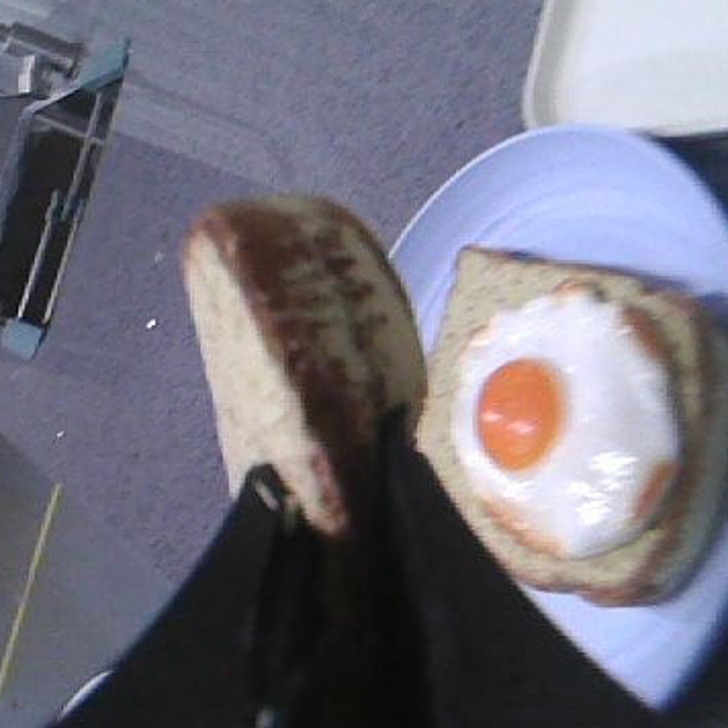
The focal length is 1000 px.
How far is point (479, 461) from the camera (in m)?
0.347
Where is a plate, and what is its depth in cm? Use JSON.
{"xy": [567, 191], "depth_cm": 38.1}
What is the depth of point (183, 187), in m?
0.809
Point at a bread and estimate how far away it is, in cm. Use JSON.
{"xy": [645, 569], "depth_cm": 29.1}
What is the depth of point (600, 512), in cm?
29.4
